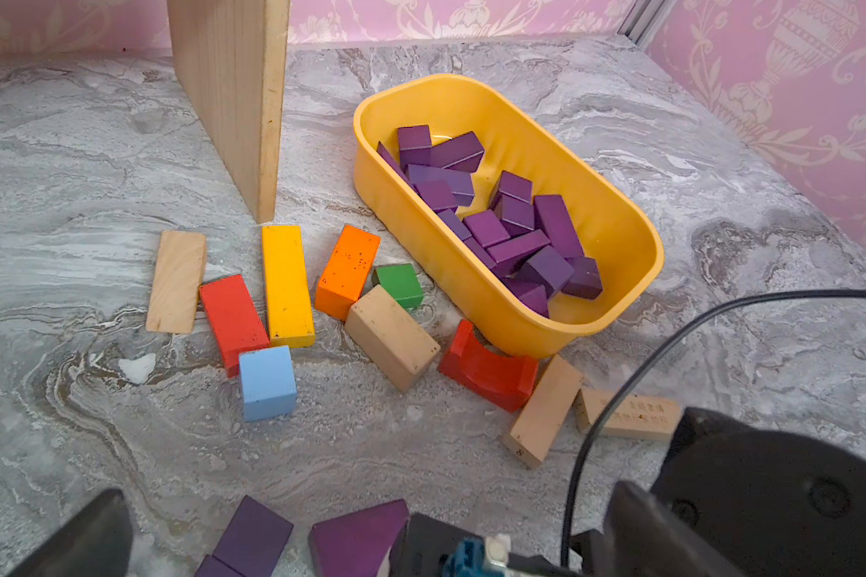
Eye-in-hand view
What's the spacing between the jaw tips and the yellow storage bin at column 454, row 104? No need to be exact.

Measured at the fingertips, my distance to the yellow storage bin at column 454, row 104 is 42 centimetres.

How far is it from the fingertips to the light-blue block at column 268, row 367? No need to be exact.

Measured from the fingertips, the light-blue block at column 268, row 367 is 20 centimetres away.

